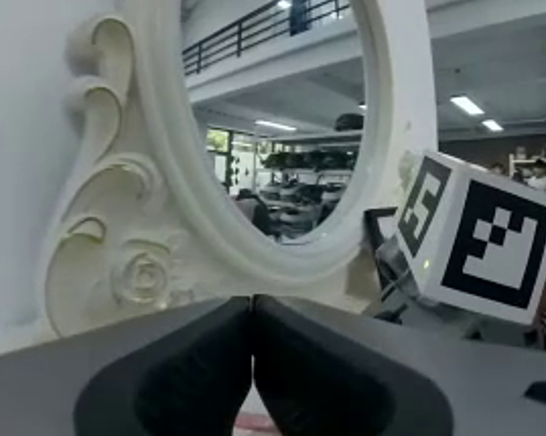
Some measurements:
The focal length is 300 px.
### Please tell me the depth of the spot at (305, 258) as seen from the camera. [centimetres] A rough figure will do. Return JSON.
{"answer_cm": 42}

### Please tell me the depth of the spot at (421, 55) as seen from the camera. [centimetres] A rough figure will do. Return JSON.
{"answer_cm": 76}

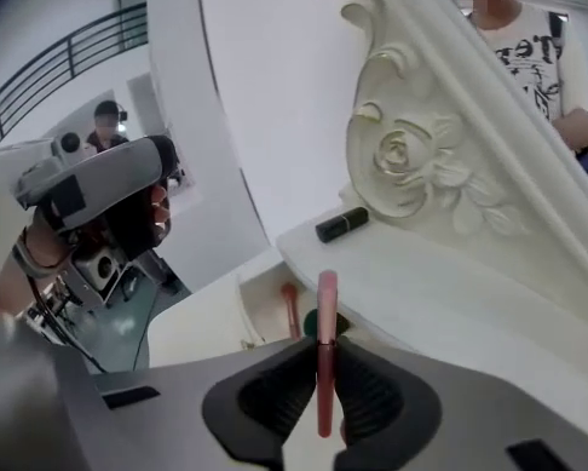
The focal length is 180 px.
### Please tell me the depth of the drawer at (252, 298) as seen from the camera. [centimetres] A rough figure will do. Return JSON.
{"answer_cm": 24}

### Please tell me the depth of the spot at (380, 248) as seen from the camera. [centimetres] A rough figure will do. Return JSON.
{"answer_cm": 19}

